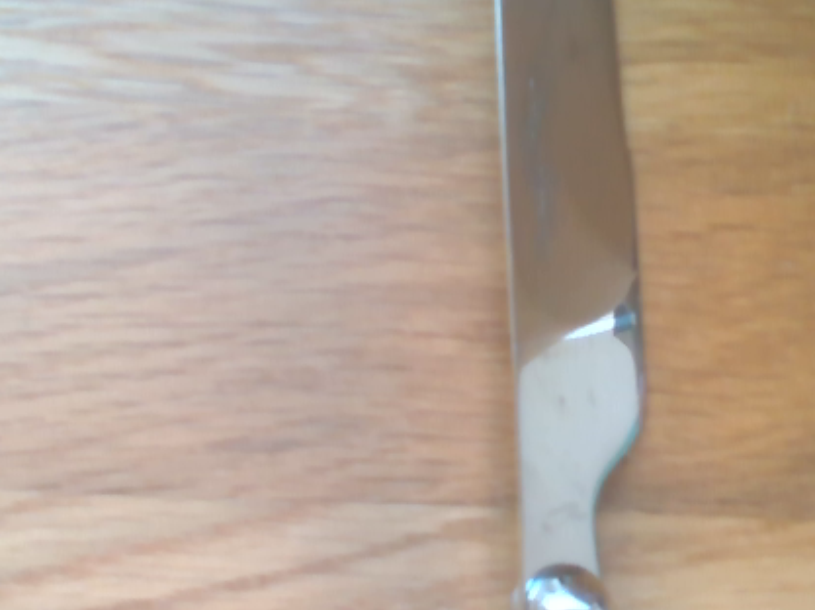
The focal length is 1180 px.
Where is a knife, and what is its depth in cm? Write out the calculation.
Position in the image: (565, 147)
Edge pixels: (517, 368), (642, 366)
Span in pixels = √((642 − 517)² + (368 − 366)²) = 125 px
Real span ≈ 1.7 cm
Depth = focal length × real span / span in pixels = 1180 × 1.7 / 125 = 16.0 cm
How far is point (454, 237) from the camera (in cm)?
16.2
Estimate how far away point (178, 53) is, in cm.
16.3
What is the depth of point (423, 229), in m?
0.162
